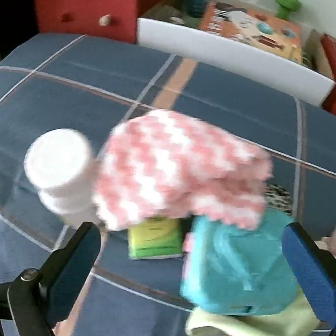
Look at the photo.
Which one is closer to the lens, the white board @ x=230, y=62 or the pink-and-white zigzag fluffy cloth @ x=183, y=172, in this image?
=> The pink-and-white zigzag fluffy cloth.
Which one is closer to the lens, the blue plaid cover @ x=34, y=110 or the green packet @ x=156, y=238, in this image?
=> The green packet.
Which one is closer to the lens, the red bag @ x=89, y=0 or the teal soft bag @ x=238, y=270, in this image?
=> The teal soft bag.
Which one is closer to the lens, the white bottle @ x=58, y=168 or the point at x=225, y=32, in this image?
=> The white bottle @ x=58, y=168.
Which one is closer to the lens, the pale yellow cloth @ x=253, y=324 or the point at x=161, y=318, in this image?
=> The pale yellow cloth @ x=253, y=324.
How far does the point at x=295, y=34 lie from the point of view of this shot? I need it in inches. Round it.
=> 17 in.
